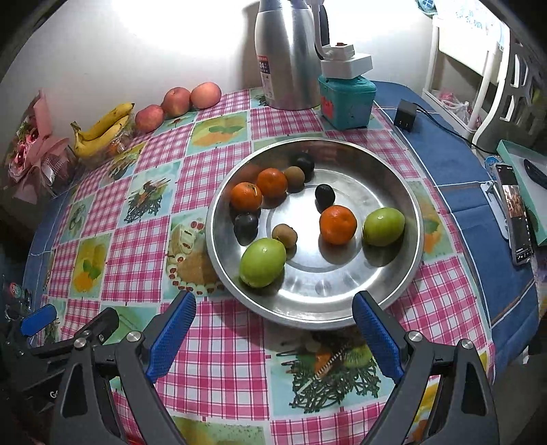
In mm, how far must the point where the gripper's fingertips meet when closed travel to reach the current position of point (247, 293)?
58

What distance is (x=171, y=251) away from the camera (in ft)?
0.809

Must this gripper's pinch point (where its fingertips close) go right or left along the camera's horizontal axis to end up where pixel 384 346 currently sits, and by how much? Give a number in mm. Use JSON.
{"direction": "right", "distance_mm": 44}

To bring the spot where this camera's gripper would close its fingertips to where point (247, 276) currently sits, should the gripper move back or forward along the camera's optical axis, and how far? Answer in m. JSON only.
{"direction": "forward", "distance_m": 0.054}

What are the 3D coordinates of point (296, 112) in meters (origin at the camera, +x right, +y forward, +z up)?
(0.047, 0.355, 0.239)

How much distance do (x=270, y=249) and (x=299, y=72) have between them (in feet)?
1.073

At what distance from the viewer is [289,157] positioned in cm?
27.0

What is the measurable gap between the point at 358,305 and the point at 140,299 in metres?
0.247

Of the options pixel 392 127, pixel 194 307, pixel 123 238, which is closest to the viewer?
pixel 194 307

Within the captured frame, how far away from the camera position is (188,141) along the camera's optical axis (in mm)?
352

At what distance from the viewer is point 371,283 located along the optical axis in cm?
19.0

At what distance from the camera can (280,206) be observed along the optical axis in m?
0.253

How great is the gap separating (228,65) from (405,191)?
0.486 metres

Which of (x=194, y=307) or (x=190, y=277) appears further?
(x=190, y=277)

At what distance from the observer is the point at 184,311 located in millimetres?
94

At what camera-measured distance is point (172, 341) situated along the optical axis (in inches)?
3.01

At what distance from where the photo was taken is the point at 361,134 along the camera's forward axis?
0.999 ft

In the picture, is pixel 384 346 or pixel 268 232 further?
pixel 268 232

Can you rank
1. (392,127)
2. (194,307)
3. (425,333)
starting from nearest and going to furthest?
(194,307) → (425,333) → (392,127)

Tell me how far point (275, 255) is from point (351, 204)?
119 mm

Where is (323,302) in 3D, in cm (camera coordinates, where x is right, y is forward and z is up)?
(4.9, 19.1, -6.5)

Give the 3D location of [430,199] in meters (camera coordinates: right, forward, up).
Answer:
(0.218, 0.227, 0.050)

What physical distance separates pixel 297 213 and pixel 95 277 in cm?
32.8

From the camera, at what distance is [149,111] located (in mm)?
382

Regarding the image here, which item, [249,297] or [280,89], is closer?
[249,297]

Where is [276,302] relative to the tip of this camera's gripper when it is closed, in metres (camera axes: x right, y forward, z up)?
(0.003, 0.060, -0.026)

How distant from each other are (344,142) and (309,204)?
0.327ft
